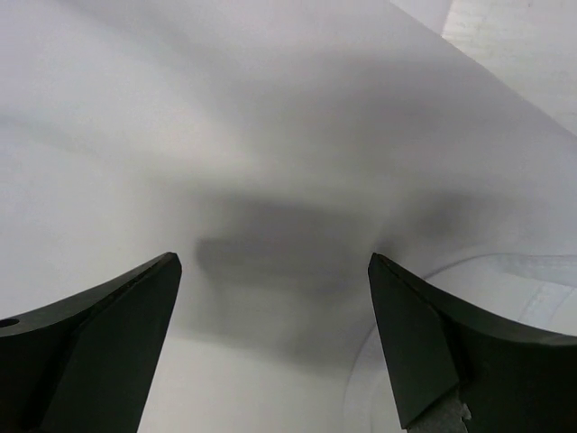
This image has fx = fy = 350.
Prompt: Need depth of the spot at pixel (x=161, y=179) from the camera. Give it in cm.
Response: 16 centimeters

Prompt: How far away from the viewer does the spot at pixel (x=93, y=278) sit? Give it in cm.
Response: 18 centimeters

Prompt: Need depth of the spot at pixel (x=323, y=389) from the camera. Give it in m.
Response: 0.19 meters

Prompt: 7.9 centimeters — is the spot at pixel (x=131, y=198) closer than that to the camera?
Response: nope

